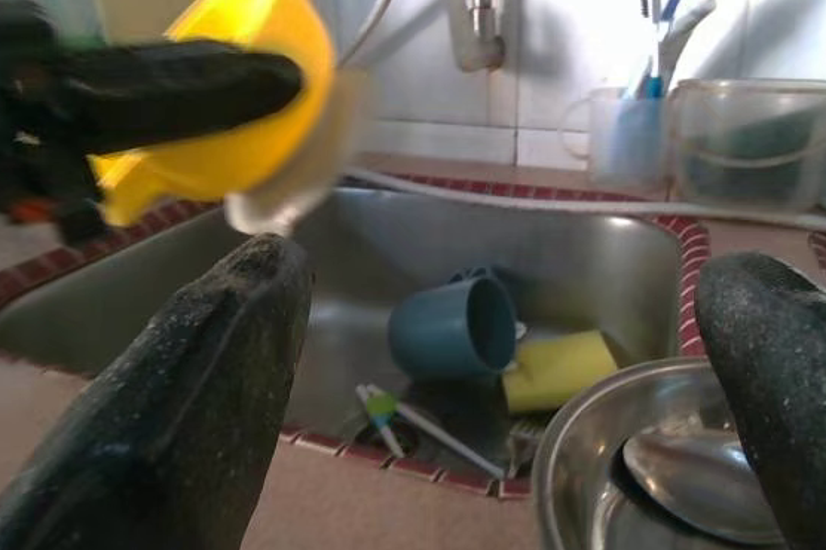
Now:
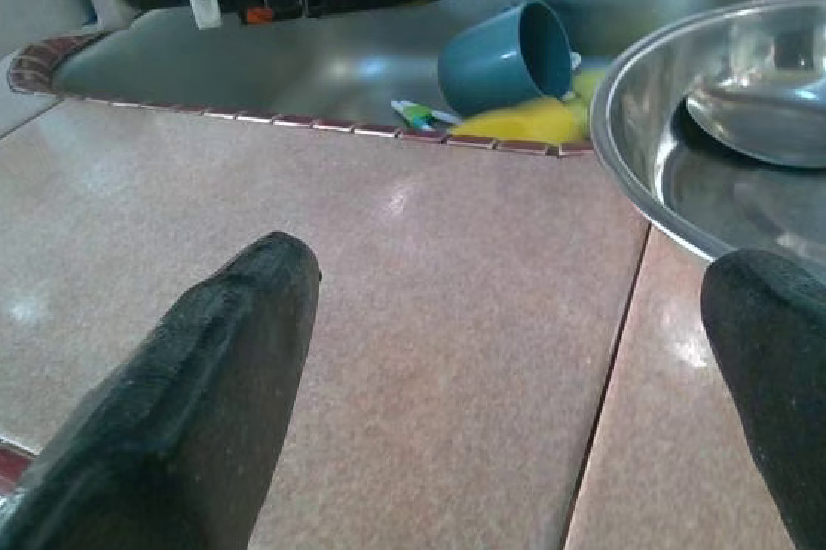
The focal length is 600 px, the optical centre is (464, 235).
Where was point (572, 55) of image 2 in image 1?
[517, 326]
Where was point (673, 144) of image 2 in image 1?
[612, 495]
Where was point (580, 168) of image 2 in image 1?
[521, 518]
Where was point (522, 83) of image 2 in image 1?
[466, 353]
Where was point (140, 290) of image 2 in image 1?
out of view
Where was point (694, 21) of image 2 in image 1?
[628, 374]
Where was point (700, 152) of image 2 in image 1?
[638, 507]
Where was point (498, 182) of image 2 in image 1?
[438, 527]
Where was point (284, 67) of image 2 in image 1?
hidden
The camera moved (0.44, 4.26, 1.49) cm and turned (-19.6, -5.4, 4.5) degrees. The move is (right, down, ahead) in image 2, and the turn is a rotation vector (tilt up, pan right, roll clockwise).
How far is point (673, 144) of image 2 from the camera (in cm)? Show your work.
In image 1: (612, 495)
Lens distortion: small
With the camera's turn undone = (612, 495) rotated by (19.6, 5.4, -4.5) degrees = (671, 266)
Shift in y = 266 − 144 = 122 px
Pixels from centre = 266 − 235 = 31 px
Depth = (focal length × move down − pixels from centre × move ahead) / shift = (600 × 4.26 − 31 × 1.49) / 122 = (2556 − 46.19) / 122 = 2509.81 / 122 = 20.6 cm
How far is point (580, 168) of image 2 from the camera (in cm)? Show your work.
In image 1: (521, 518)
Lens distortion: small
With the camera's turn undone = (521, 518) rotated by (19.6, 5.4, -4.5) degrees = (584, 290)
Shift in y = 290 − 168 = 122 px
Pixels from centre = 290 − 235 = 55 px
Depth = (focal length × move down − pixels from centre × move ahead) / shift = (600 × 4.26 − 55 × 1.49) / 122 = (2556 − 81.95) / 122 = 2474.05 / 122 = 20.3 cm
